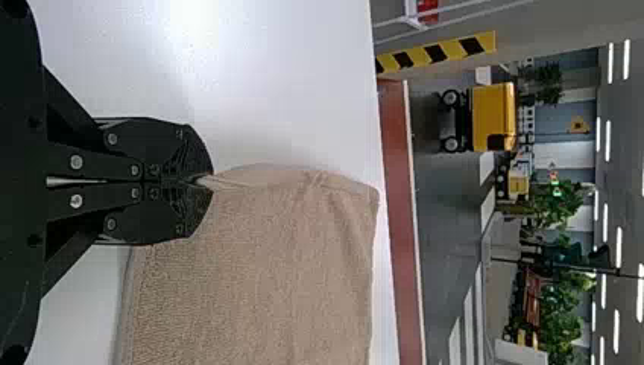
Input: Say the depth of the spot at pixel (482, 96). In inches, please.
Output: The depth is 141 inches.
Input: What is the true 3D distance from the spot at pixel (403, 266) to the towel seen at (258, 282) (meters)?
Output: Somewhere around 2.74 meters.
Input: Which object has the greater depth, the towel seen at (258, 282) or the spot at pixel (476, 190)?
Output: Probably the spot at pixel (476, 190).
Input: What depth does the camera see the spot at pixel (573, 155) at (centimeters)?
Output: Estimated at 1207 centimeters.
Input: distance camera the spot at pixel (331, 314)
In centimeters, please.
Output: The spot at pixel (331, 314) sits about 39 centimeters away.
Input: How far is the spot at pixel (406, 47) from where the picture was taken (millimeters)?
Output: Close to 1903 millimeters.
